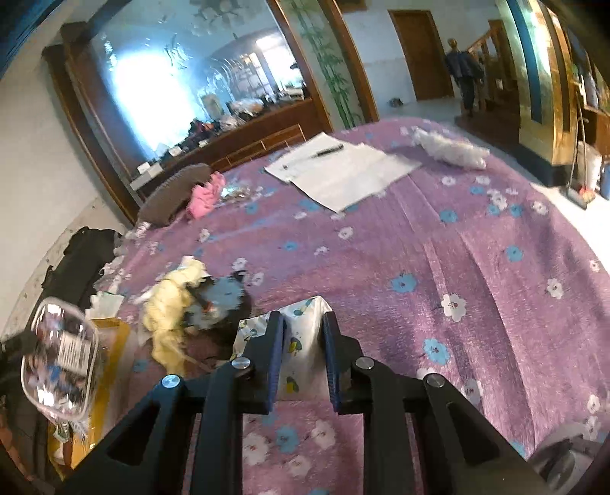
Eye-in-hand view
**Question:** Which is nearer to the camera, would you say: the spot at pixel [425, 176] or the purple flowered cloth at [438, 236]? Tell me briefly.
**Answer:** Going with the purple flowered cloth at [438, 236].

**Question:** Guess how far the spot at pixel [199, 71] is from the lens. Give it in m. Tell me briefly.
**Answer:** Roughly 1.023 m.

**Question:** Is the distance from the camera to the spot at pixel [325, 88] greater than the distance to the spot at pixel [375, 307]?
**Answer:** Yes.

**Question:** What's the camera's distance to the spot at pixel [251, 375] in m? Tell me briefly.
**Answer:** Close to 0.074 m.

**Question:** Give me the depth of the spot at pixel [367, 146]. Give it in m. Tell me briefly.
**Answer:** 0.440 m from the camera.

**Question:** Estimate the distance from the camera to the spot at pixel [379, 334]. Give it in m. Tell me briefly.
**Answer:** Around 0.170 m.

